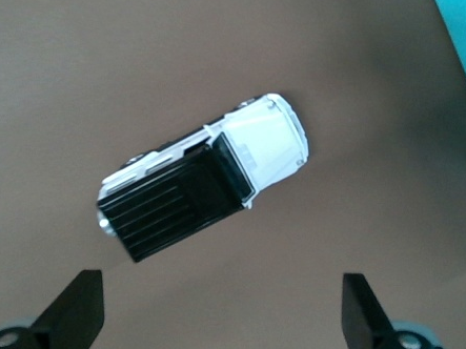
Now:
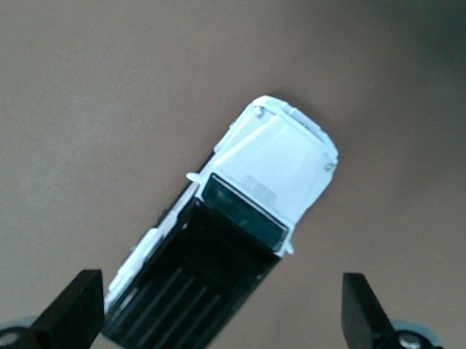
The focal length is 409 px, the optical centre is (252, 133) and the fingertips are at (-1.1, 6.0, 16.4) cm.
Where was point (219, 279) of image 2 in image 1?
[198, 203]
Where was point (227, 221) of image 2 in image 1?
[220, 168]
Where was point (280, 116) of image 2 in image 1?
[283, 114]
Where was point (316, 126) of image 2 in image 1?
[302, 131]
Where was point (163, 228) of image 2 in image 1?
[169, 154]
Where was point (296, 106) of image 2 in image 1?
[295, 111]
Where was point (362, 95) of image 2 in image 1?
[342, 122]
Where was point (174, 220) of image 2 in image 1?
[181, 152]
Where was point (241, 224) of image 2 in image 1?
[228, 174]
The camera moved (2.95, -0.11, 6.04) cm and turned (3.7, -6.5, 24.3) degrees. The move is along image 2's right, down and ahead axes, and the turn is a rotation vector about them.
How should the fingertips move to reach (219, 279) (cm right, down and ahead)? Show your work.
Same point in image 1: (198, 203)
Lens distortion: small
Corrected for the turn = (198, 203) rotated by (-3.7, 6.5, -24.3) degrees = (282, 236)
Disparity in x = 282 - 219 = 63 px
Pixels from centre = 282 - 252 = 30 px
Depth = (focal length * move right - pixels from centre * move ahead) / disparity = (409 * 2.95 - 30 * 6.04) / 63 = (1206.55 - 181.2) / 63 = 1025.35 / 63 = 16.3 cm
Right of the camera = (x - centre x) * depth / focal length = (219 - 252) * 16.3 / 409 = -1.3 cm
Down from the camera = (y - centre y) * depth / focal length = (279 - 133) * 16.3 / 409 = 5.8 cm
Offset = (right, down, depth) - fingertips = (-1.3, 5.8, 16.3) - (-1.1, 6.0, 16.4) = (-0.2, -0.2, -0.1) cm
Between the fingers? yes
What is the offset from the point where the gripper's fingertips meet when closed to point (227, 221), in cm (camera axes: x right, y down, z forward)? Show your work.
Same point in image 1: (220, 168)
Lens distortion: small
Corrected for the turn = (220, 168) rotated by (-3.7, 6.5, -24.3) degrees = (288, 194)
Disparity in x = 288 - 227 = 61 px
Pixels from centre = 288 - 252 = 36 px
Depth = (focal length * move right - pixels from centre * move ahead) / disparity = (409 * 2.95 - 36 * 6.04) / 61 = (1206.55 - 217.44) / 61 = 989.11 / 61 = 16.2 cm
Right of the camera = (x - centre x) * depth / focal length = (227 - 252) * 16.2 / 409 = -1.0 cm
Down from the camera = (y - centre y) * depth / focal length = (221 - 133) * 16.2 / 409 = 3.5 cm
Offset = (right, down, depth) - fingertips = (-1.0, 3.5, 16.2) - (-1.1, 6.0, 16.4) = (0.1, -2.5, -0.2) cm
Between the fingers? no
